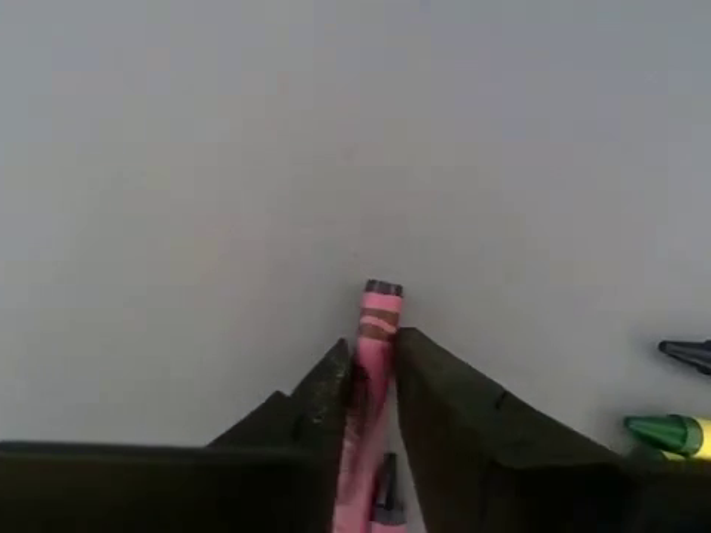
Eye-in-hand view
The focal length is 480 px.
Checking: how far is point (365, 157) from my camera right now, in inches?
4.0 inches
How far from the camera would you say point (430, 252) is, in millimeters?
102 millimeters
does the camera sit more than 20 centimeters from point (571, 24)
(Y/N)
N
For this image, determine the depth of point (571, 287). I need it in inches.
4.1 inches
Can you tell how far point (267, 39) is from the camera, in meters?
0.102 meters
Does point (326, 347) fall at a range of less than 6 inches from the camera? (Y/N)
Y
